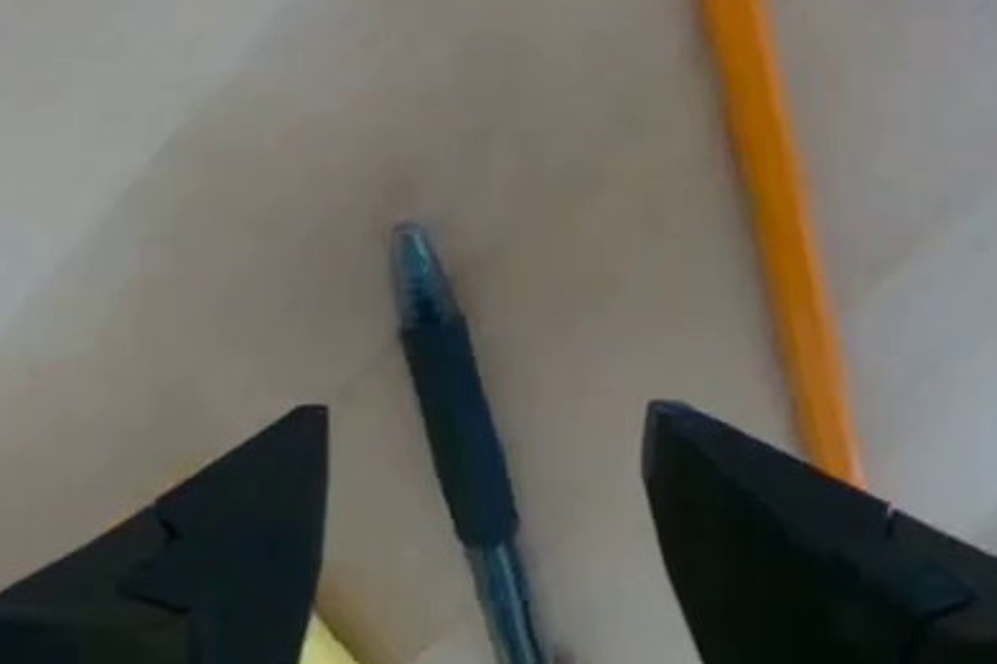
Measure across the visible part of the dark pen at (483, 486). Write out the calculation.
True size ≈ 1.1 cm
Edges: (446, 498), (509, 479)
Apparent size = √((509 − 446)² + (498 − 479)²) = 66 px
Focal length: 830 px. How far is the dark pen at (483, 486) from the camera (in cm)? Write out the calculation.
Depth = focal length × true size ÷ apparent size = 830 × 1.1 ÷ 66 = 13.8 cm
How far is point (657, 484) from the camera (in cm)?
9.9
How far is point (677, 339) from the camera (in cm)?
13.3
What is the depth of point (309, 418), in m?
0.097
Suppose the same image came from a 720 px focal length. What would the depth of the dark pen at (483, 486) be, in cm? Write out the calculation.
Depth = focal length × true size ÷ apparent size = 720 × 1.1 ÷ 66 = 12.0 cm
